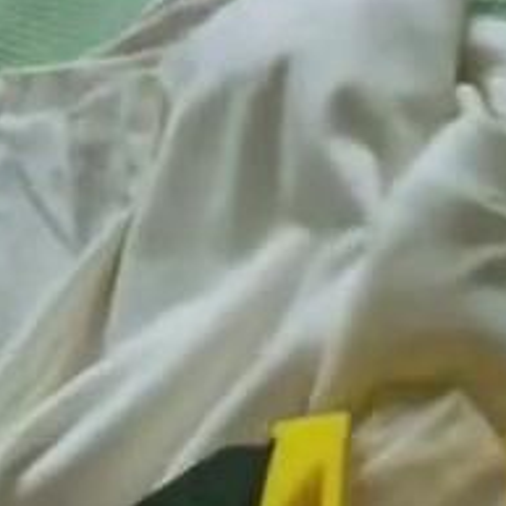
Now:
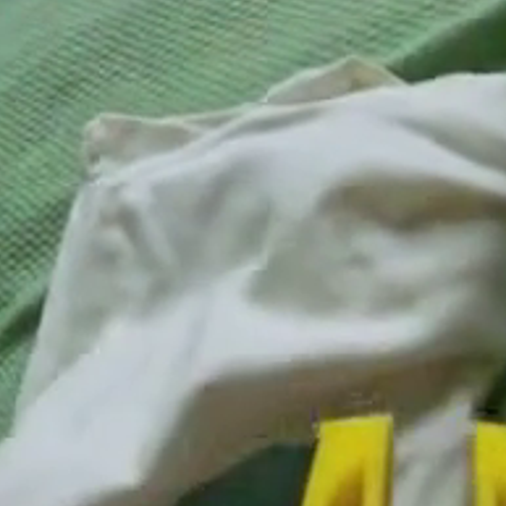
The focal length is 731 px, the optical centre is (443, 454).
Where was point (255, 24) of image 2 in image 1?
out of view
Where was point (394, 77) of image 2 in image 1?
out of view
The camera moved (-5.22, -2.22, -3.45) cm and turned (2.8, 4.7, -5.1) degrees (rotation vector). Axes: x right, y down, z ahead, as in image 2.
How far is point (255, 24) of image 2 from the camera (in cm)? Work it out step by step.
In image 1: out of view, so can't triangulate
Depth ≈ 33.8 cm
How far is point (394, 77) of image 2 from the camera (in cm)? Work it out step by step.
In image 1: out of view, so can't triangulate
Depth ≈ 28.0 cm
